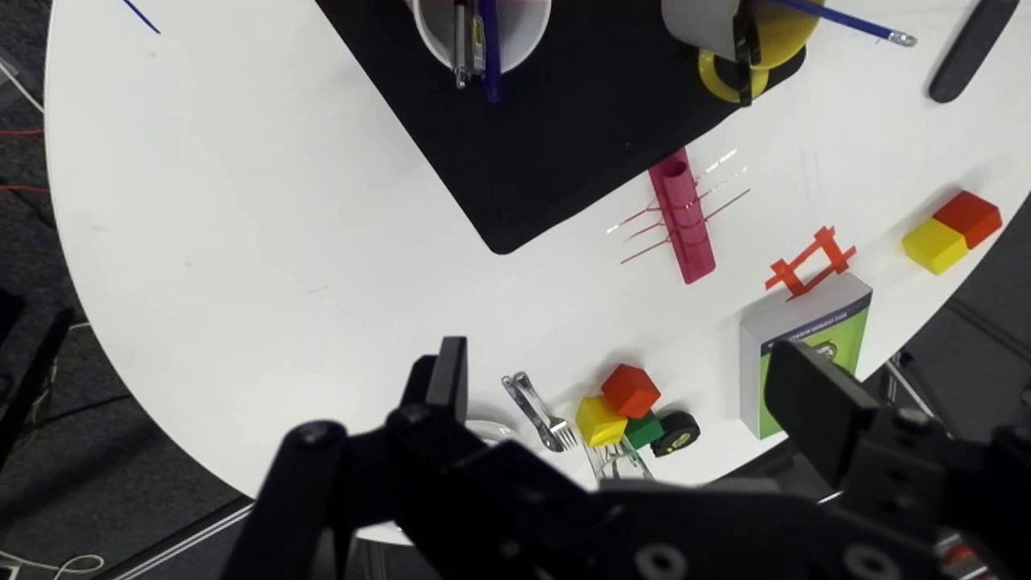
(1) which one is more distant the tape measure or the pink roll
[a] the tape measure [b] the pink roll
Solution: [a]
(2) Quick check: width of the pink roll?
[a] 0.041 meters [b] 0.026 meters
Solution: [a]
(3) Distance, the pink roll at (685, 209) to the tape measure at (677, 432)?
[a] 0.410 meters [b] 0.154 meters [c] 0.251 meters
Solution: [a]
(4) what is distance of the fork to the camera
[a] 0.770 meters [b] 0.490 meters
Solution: [a]
